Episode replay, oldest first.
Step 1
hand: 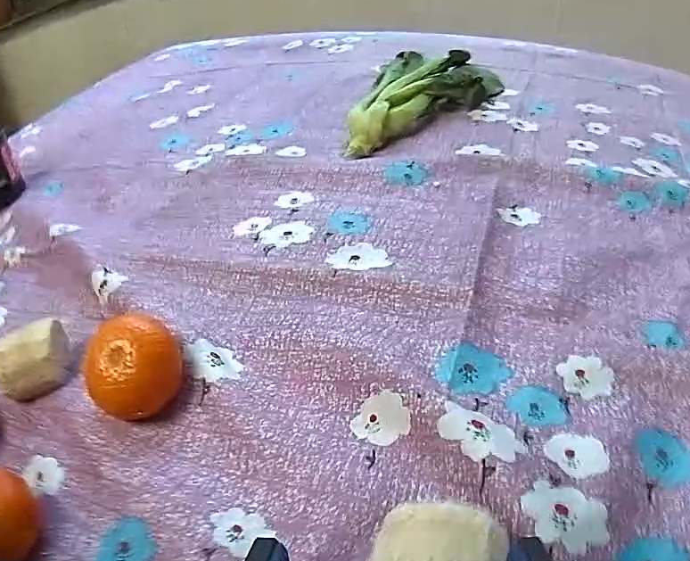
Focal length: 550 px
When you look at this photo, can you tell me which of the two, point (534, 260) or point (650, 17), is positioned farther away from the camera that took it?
point (650, 17)
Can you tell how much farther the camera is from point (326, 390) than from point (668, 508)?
about 0.051m
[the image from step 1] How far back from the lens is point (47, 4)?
about 1.530m
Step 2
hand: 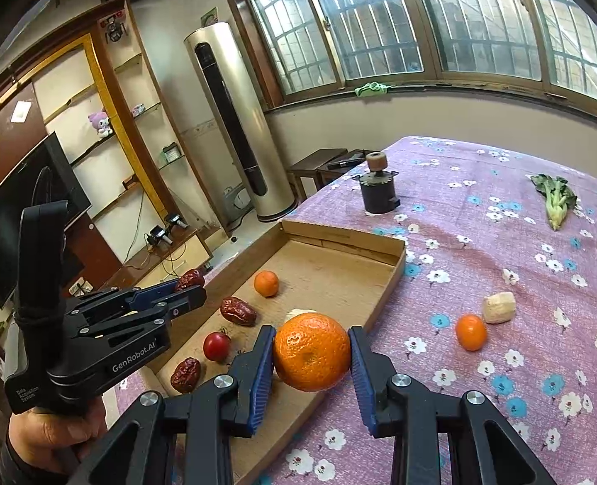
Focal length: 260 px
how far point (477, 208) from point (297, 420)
about 0.385m
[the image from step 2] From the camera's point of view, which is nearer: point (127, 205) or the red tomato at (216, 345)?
the red tomato at (216, 345)
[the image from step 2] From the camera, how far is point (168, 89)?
about 1.589m
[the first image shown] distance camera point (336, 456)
about 0.162m
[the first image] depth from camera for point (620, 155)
about 0.313m
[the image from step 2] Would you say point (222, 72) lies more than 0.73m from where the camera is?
yes
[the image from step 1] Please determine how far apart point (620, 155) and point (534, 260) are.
about 0.142m
